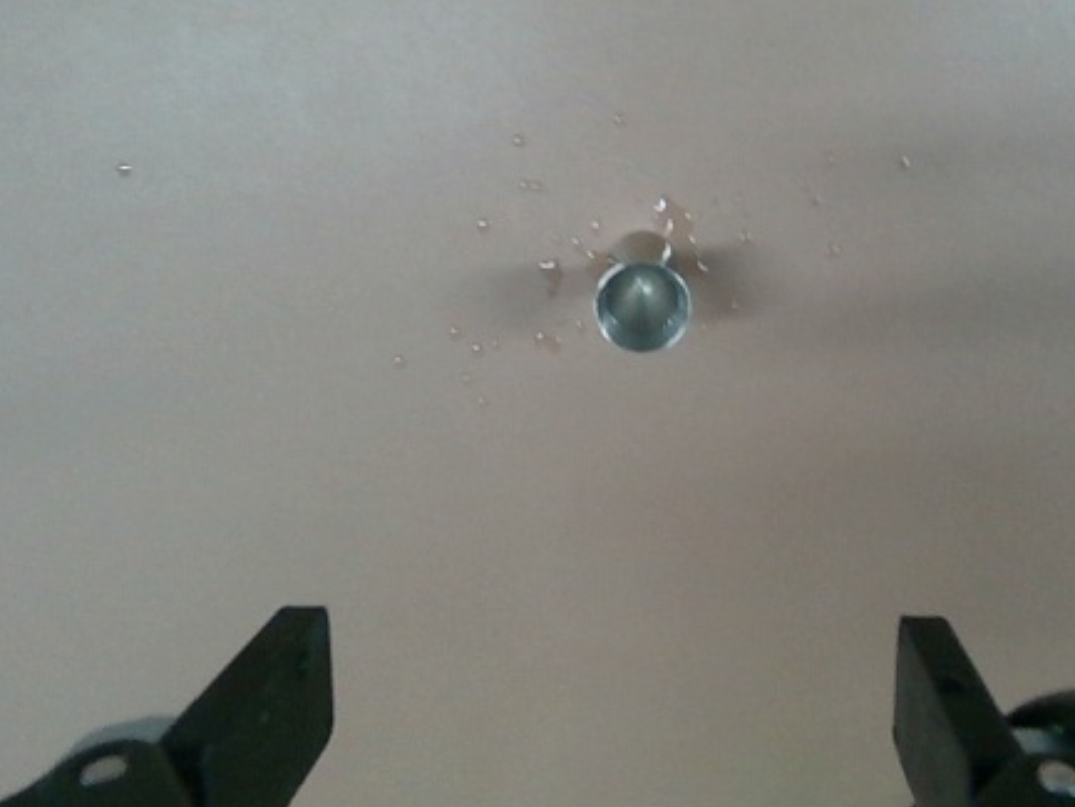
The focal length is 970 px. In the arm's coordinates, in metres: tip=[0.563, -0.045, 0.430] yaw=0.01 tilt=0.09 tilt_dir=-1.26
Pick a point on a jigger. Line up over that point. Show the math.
Jigger: at (644, 306)
Going straight down, the gripper lands at: (636, 309)
Gap right in the image ~ 0.004 m
Gap up in the image ~ 0.001 m
Image right, in the arm's axes = (cos(yaw), sin(yaw)) = (cos(0.01), sin(0.01)) = (1.000, 0.010)
Image up, in the arm's axes = (-sin(yaw), cos(yaw)) = (-0.010, 1.000)
Move = gap right * image right + gap up * image up = 0.004 * (1.000, 0.010) + 0.001 * (-0.010, 1.000) = (0.004, 0.001) m
New position = tip + move = (0.563, -0.045) + (0.004, 0.001) = (0.567, -0.044) m
Length of the move = sqrt(0.004**2 + 0.001**2) = 0.004 m
Lined up to begin with (within 0.02 m)? 0.004 < 0.02, so yes
